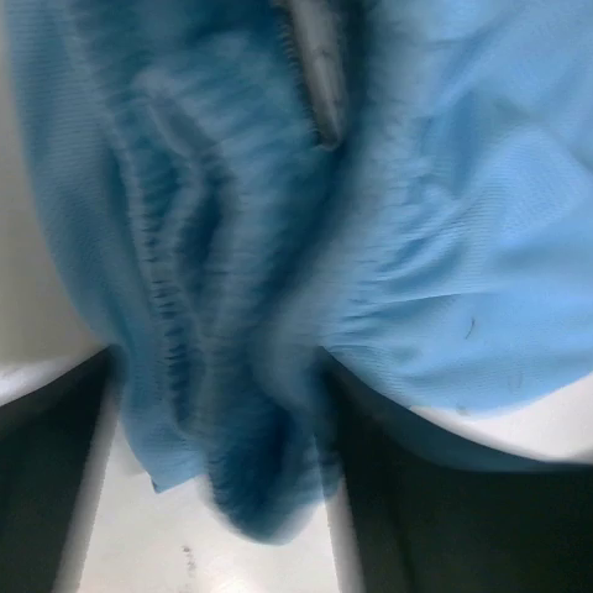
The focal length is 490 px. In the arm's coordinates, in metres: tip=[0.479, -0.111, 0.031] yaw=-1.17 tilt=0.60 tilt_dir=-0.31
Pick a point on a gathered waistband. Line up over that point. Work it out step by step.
Gathered waistband: pixel (234, 372)
Going straight down, the gripper lands at: (213, 355)
Error right in the picture ≈ -0.001 m
Error up in the picture ≈ 0.005 m (measured in the arm's xy plane; from this camera angle, the point appears below the landing spot)
Picture right, in the arm's axes = (cos(yaw), sin(yaw)) = (cos(-1.17), sin(-1.17)) = (0.390, -0.921)
Picture up, in the arm's axes = (-sin(yaw), cos(yaw)) = (0.921, 0.390)
Move = error right × picture right + error up × picture up = -0.001 × (0.390, -0.921) + 0.005 × (0.921, 0.390) = (0.004, 0.003) m
Goal = tip + move = (0.479, -0.111) + (0.004, 0.003) = (0.483, -0.108) m
Length of the move = √(0.004² + 0.003²) = 0.005 m
Lined up to begin with (within 0.02 m)? 0.005 < 0.02, so yes
